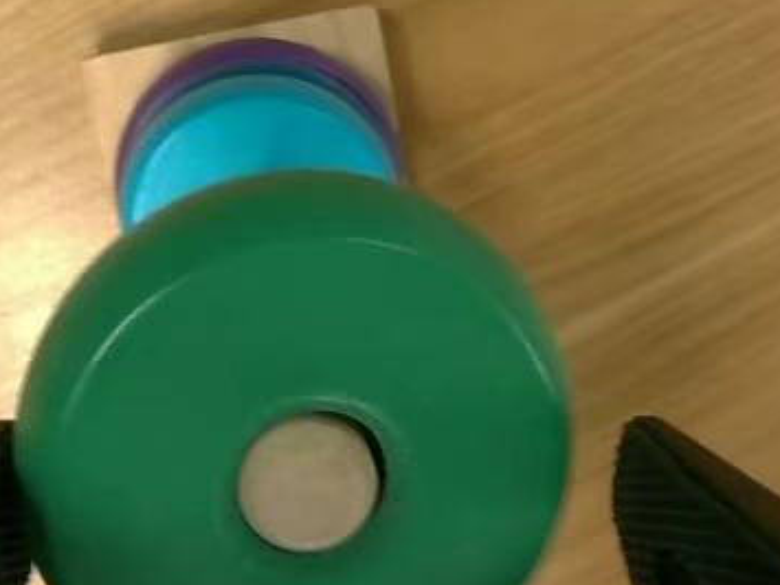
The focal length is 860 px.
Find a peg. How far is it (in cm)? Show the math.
Location: (306, 484)
Edge pixels: (238, 482), (379, 482)
Size in pixels = 379 - 238 = 141 px
Actual size ≈ 1.4 cm
Depth = focal length · actual size / size in pixels = 860 · 1.4 / 141 = 8.5 cm
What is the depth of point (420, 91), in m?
0.266
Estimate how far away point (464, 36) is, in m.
0.264
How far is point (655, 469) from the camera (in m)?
0.076
